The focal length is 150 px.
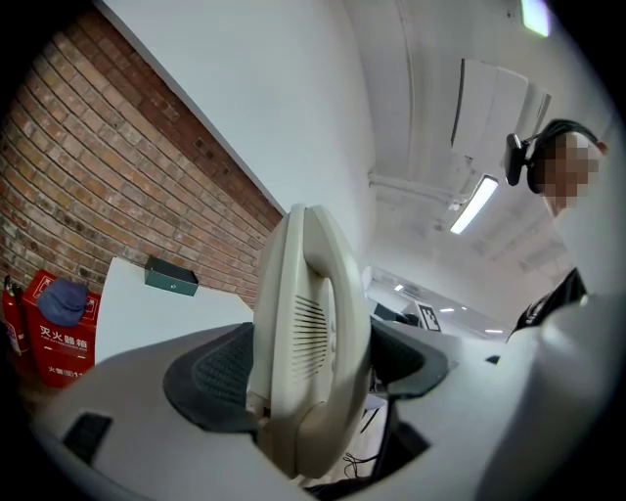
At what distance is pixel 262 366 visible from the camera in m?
0.07

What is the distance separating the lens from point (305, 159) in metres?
0.89

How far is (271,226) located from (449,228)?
3.10 meters

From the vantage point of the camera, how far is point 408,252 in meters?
3.20

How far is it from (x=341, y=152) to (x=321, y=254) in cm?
147.2

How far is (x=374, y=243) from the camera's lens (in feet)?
11.59

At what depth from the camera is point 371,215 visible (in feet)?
9.27

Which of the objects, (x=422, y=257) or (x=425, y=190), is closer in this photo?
(x=425, y=190)

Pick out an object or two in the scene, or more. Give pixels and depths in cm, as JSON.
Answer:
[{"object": "handset", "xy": [303, 333], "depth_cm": 7.6}]

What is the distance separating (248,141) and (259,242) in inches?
26.10

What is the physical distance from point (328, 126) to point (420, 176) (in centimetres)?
172.1

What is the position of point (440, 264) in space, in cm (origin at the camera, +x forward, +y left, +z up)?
(288.4, -304.5, -30.7)

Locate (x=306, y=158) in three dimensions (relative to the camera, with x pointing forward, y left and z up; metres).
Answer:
(0.898, 0.041, 0.631)

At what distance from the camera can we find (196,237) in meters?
0.67

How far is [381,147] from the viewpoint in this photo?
5.652 feet

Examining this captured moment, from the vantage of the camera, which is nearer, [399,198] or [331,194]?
[331,194]

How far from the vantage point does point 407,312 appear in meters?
0.20

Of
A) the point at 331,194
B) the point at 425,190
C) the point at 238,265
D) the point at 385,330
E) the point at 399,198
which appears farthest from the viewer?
the point at 399,198
